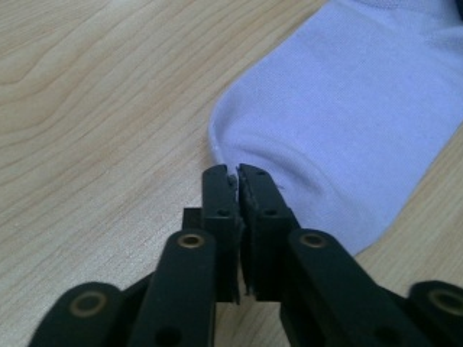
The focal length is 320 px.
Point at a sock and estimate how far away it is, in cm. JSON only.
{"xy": [340, 114], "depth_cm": 12.5}
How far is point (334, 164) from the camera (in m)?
0.111
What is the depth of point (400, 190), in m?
0.124
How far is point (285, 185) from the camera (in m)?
0.106
